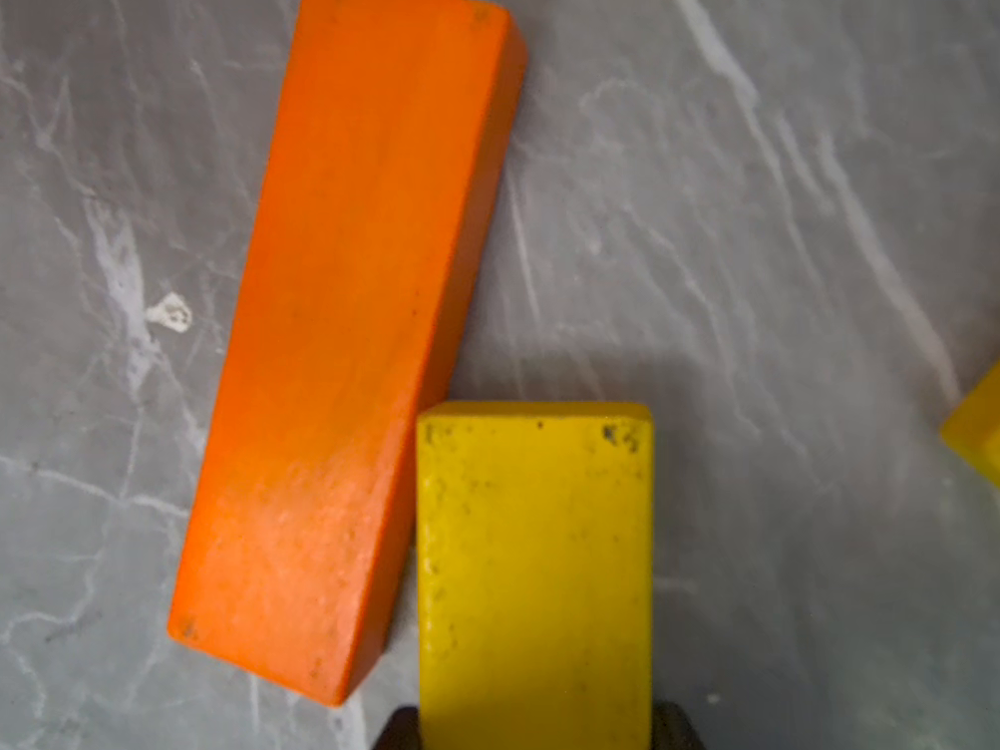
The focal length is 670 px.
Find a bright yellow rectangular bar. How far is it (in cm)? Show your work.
Pixel: (533, 476)
Endpoints: (420, 688), (650, 688)
Span in the image = 650 - 420 = 230 px
Real span: about 2.9 cm
Distance = focal length * real span / span in the image = 670 * 2.9 / 230 = 8.4 cm
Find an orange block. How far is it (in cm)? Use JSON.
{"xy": [408, 60], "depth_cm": 8.8}
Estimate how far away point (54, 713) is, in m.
0.118
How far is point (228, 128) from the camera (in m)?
0.107
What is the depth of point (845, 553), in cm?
9.2
